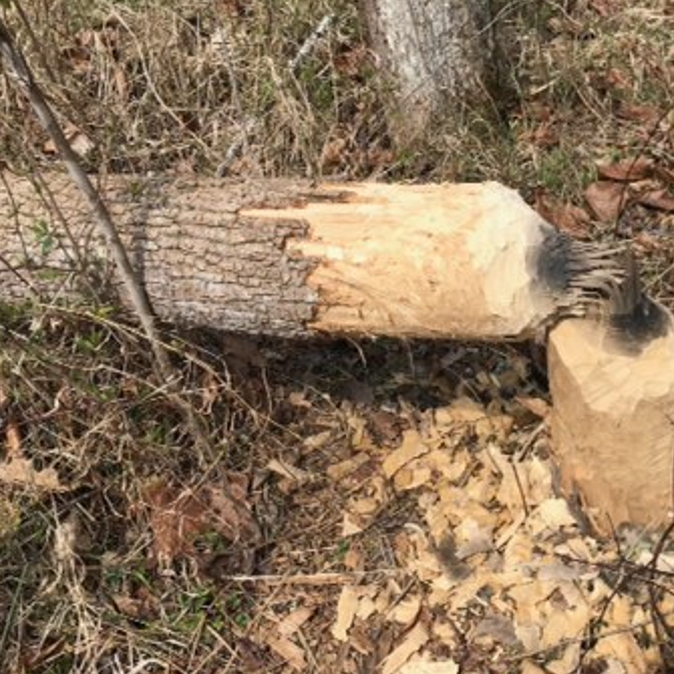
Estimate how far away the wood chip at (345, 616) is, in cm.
234.2
